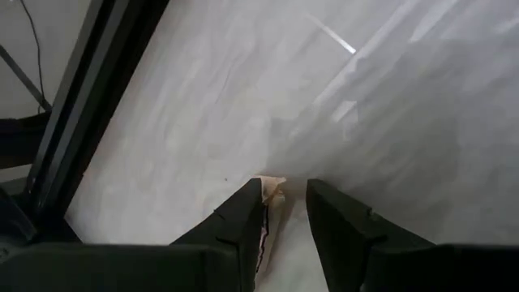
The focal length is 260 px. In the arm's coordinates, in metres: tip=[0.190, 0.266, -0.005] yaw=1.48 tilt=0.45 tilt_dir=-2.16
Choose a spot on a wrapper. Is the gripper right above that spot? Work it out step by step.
Wrapper: pixel (274, 182)
Spot straight below the gripper: (286, 194)
Gap right in the image ≈ -0.005 m
Gap up in the image ≈ 0.006 m
Image right, in the arm's axes = (cos(yaw), sin(yaw)) = (cos(1.48), sin(1.48)) = (0.091, 0.996)
Image up, in the arm's axes = (-sin(yaw), cos(yaw)) = (-0.996, 0.091)
Move = gap right × image right + gap up × image up = -0.005 × (0.091, 0.996) + 0.006 × (-0.996, 0.091) = (-0.006, -0.004) m
New position = tip + move = (0.190, 0.266) + (-0.006, -0.004) = (0.184, 0.262) m
Distance to move = √((-0.006)² + (-0.004)²) = 0.007 m
Lined up (within 0.02 m)? 0.007 < 0.02, so yes
